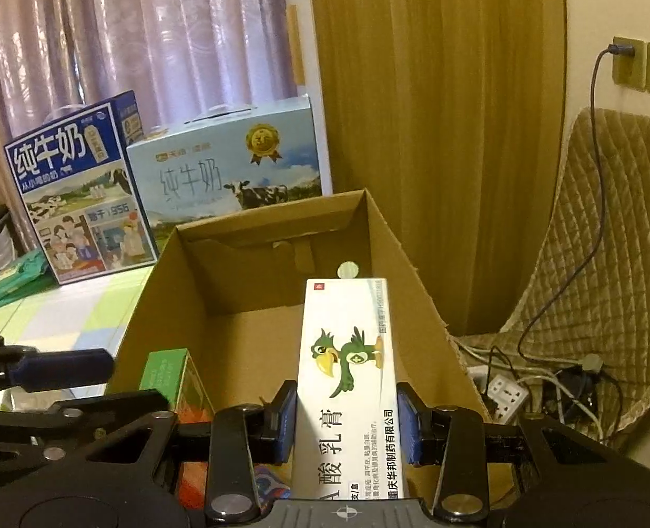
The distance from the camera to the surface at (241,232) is 41.4cm.
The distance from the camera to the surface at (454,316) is 92.1cm.
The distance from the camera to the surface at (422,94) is 64.3cm.
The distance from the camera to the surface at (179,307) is 37.5cm.
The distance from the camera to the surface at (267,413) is 10.5cm.
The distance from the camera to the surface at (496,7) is 56.1cm.
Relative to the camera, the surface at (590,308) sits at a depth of 59.5cm.
